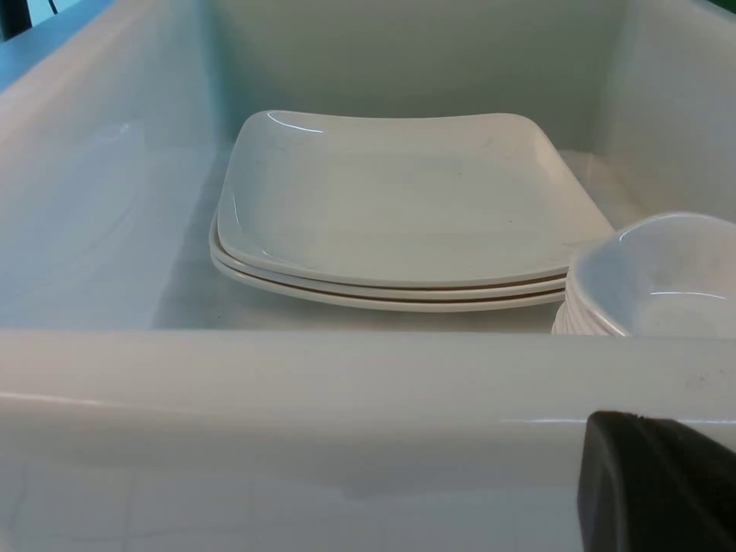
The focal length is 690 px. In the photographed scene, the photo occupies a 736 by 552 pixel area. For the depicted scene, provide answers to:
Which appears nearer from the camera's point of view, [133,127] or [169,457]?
[169,457]

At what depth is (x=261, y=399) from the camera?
0.123 m

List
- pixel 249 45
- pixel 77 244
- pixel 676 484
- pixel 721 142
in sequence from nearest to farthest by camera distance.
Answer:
pixel 676 484, pixel 77 244, pixel 721 142, pixel 249 45

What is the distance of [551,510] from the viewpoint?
0.483 ft

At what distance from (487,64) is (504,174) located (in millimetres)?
136

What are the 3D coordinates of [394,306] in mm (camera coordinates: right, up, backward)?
(14, -16, -361)

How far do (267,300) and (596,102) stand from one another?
356 mm

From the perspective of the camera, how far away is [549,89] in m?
0.586

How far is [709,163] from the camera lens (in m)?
0.423

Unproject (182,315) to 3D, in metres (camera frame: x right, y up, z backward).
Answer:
(-0.103, -0.022, -0.384)

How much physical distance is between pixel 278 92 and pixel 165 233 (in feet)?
0.704

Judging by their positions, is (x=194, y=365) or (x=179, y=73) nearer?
(x=194, y=365)

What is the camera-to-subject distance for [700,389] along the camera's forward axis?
0.124 m

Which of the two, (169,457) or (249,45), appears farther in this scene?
(249,45)

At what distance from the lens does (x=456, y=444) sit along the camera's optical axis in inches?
4.68

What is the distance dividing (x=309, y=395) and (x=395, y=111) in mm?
500

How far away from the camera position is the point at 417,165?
502mm

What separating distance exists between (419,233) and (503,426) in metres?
0.311

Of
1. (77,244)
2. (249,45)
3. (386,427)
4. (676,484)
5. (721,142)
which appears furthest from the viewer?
(249,45)

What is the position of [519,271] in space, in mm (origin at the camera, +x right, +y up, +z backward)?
(80, 2, -365)

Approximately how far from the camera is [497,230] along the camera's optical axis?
42.5cm

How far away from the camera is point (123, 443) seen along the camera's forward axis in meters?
0.126

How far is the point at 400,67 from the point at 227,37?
0.142 m
